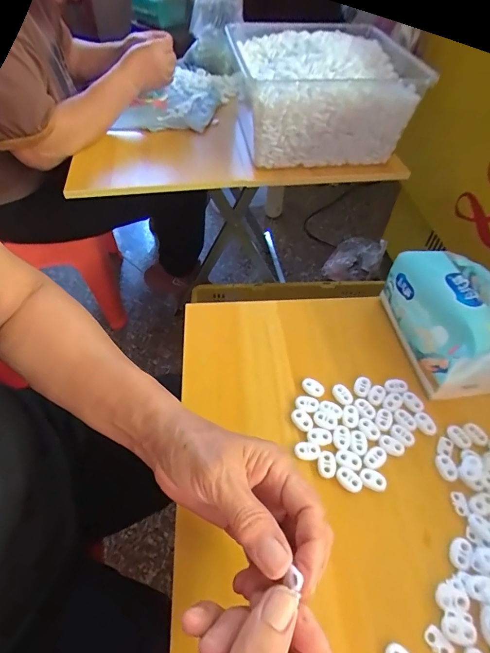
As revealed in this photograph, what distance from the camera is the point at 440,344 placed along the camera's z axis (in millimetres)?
347

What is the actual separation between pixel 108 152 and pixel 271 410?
1.947 ft

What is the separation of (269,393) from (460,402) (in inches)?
8.00

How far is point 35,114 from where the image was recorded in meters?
0.572

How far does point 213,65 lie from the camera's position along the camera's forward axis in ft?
2.988

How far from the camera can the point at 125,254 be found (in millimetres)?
1318

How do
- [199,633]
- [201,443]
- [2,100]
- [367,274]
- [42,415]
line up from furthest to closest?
[367,274]
[2,100]
[42,415]
[201,443]
[199,633]

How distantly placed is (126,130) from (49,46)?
0.594ft

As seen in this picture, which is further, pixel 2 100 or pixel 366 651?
pixel 2 100

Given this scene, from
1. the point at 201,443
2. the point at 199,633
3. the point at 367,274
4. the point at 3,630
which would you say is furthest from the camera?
the point at 367,274

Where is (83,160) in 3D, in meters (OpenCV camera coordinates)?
(-0.292, -0.302, 0.666)

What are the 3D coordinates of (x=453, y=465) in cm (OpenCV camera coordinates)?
(18.2, 12.1, 32.1)

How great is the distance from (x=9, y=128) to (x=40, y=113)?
5.9 cm

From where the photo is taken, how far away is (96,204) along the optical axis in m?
1.101

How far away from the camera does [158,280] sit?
1.121 m

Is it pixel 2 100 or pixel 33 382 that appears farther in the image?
pixel 2 100

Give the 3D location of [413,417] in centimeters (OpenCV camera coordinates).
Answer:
(15.9, 8.6, 34.7)

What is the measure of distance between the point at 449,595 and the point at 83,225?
47.27 inches

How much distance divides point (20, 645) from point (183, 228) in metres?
0.895

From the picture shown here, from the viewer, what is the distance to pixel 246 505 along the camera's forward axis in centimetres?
21.1

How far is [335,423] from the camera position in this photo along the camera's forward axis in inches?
13.52

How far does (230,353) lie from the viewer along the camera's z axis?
408 millimetres

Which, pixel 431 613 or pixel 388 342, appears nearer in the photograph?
pixel 431 613
